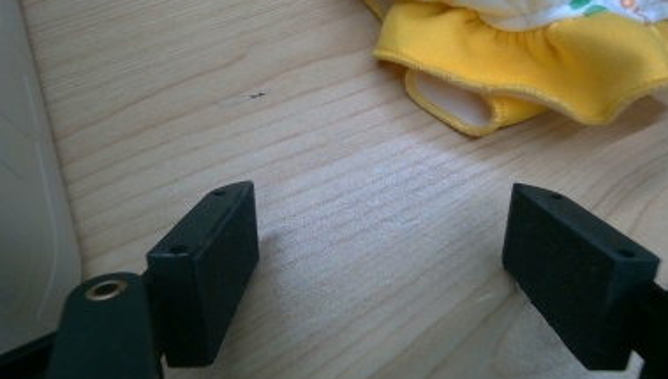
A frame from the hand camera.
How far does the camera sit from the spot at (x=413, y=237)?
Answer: 10.7 centimeters.
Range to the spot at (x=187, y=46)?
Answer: 14.6 centimeters.
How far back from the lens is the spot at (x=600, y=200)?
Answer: 11.2 centimeters.
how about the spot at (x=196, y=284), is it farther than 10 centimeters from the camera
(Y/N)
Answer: N.
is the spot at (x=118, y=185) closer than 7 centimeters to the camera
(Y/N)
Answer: N.
